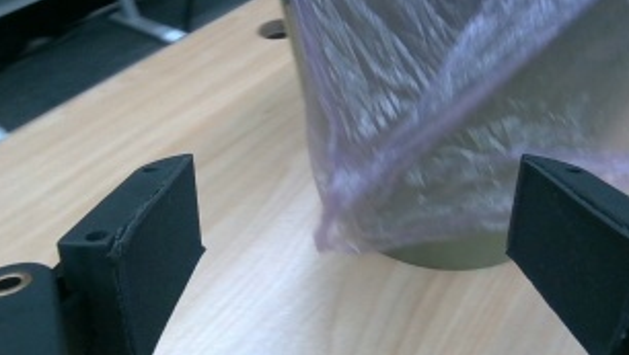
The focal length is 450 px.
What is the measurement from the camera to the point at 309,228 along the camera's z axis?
299mm

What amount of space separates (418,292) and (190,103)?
0.27 meters

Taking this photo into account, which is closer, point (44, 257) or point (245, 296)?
point (245, 296)

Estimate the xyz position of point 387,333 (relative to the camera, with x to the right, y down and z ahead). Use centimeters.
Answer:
(4.0, 8.5, 24.2)

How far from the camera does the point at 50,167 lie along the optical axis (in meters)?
0.37

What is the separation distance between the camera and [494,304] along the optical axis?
247mm

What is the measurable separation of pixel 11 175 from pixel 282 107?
0.23 metres

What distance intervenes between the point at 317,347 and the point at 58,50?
2089 mm

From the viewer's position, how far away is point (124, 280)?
0.229ft

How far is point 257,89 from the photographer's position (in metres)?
0.42

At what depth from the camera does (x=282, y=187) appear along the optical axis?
0.33m

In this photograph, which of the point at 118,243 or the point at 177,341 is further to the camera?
the point at 177,341

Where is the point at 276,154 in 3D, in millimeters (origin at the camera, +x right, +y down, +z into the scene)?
(-30, -18, 354)

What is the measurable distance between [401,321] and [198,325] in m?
0.12

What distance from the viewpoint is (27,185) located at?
359 millimetres

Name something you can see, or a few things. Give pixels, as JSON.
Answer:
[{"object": "bag", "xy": [502, 85]}]

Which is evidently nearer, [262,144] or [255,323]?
[255,323]

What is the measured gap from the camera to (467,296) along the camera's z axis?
253 mm
